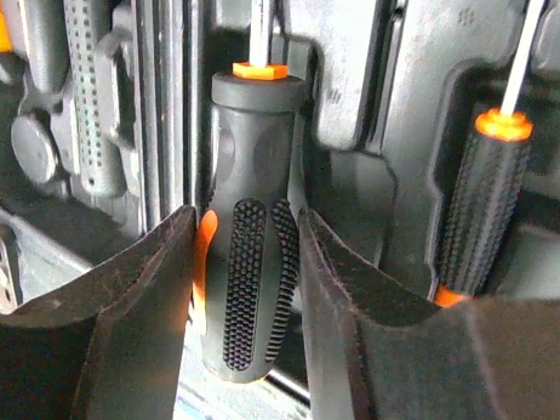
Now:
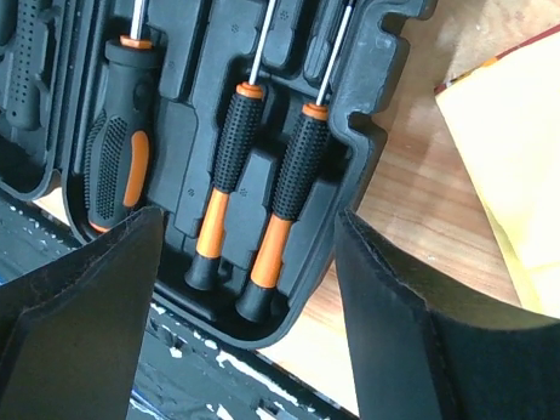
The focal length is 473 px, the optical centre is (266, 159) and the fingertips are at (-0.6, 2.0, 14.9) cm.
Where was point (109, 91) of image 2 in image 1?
[225, 154]
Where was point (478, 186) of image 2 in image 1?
out of view
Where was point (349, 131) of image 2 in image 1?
out of view
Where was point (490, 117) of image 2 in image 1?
out of view
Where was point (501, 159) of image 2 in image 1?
out of view
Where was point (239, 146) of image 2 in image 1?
[492, 223]
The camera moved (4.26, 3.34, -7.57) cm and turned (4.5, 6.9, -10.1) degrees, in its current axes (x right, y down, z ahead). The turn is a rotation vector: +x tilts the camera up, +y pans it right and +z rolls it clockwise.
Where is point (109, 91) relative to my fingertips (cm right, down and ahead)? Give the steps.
Same point in image 1: (225, 154)
Lens distortion: small
Without the rotation = (225, 154) rotated by (-4.5, -6.9, 10.1) degrees = (165, 179)
Parallax in y = 179 − 91 = 88 px
Pixels from centre = 179 − 159 = 20 px
Depth = (focal length × move down − pixels from centre × move ahead) / parallax = (473 × 3.34 − 20 × (-7.57)) / 88 = (1579.82 − (-151.4)) / 88 = 1731.22 / 88 = 19.7 cm
Right of the camera = (x − centre x) × depth / focal length = (109 − 266) × 19.7 / 473 = -6.5 cm
Down from the camera = (y − centre y) × depth / focal length = (91 − 159) × 19.7 / 473 = -2.8 cm
From the fingertips = (right, down, depth) − fingertips = (-6.5, -2.8, 19.7) − (-0.6, 2.0, 14.9) = (-5.9, -4.8, 4.8) cm
Between the fingers? no
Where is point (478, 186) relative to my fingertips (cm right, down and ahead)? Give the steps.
Same point in image 1: out of view, so can't triangulate
Depth ≈ 15.7 cm
Right of the camera = (x − centre x) × depth / focal length = (478 − 266) × 15.7 / 473 = 7.0 cm
Down from the camera = (y − centre y) × depth / focal length = (186 − 159) × 15.7 / 473 = 0.9 cm
From the fingertips = (right, down, depth) − fingertips = (7.0, 0.9, 15.7) − (-0.6, 2.0, 14.9) = (7.6, -1.1, 0.8) cm
Between the fingers? no
